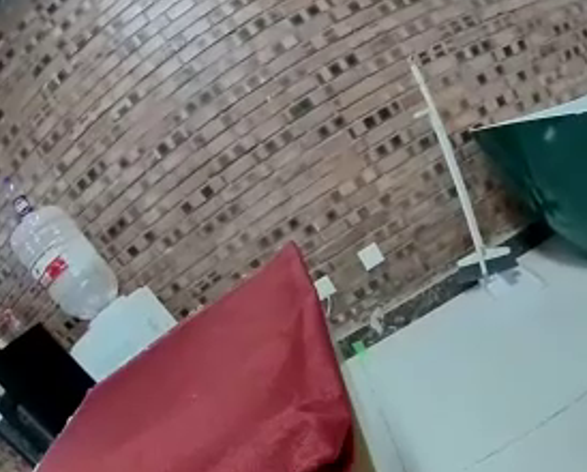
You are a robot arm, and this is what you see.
Relative to the camera, pixel [5, 264] sits at a depth of 4.4 ft.
Pixel [403, 234] is at a depth of 4.6 ft.
As the crow flies, pixel [403, 234] to pixel [534, 232] is 2.3 ft.
The estimated depth of pixel [103, 194] from the camera is 4.3 ft.
Pixel [279, 56] sits 4.1 ft from the camera.
The distance from the camera to pixel [534, 232] is 4.6 ft.
Looking through the camera, pixel [262, 101] is about 4.2 ft away.
